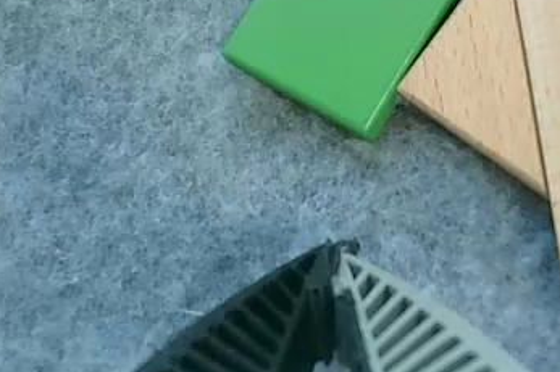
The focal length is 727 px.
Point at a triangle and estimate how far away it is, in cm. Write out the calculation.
Position in the image: (481, 79)
Edge pixels: (399, 92), (524, 70)
Apparent size = √((524 − 399)² + (92 − 70)²) = 127 px
Actual size ≈ 2.4 cm
Distance = focal length × actual size ÷ apparent size = 727 × 2.4 ÷ 127 = 13.7 cm
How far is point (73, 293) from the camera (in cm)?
16.2
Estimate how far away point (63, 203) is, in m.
0.167
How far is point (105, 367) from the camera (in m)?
0.157
